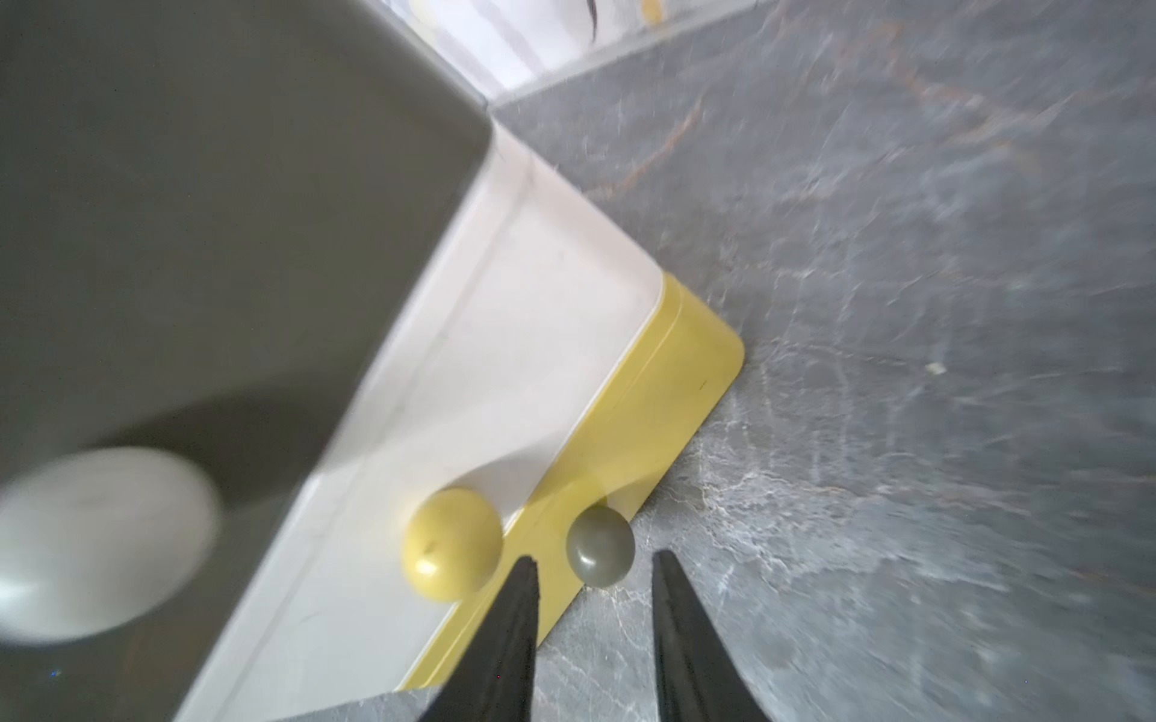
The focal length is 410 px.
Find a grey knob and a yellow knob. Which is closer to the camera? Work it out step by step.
Grey knob: at (601, 547), depth: about 15.5 cm
Yellow knob: at (452, 545), depth: about 10.7 cm
Depths: 10.7 < 15.5
Closer to the camera: yellow knob
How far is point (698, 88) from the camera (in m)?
0.263
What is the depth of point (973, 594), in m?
0.120
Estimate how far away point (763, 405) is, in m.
0.176
